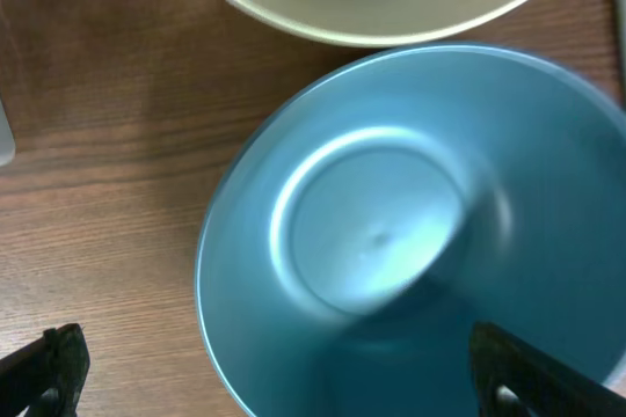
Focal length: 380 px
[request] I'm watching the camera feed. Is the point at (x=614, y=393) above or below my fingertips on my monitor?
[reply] Below
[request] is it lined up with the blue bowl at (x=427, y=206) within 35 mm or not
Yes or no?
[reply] No
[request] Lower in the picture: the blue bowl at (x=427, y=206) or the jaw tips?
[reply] The jaw tips
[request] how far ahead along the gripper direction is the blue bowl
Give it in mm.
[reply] 106 mm
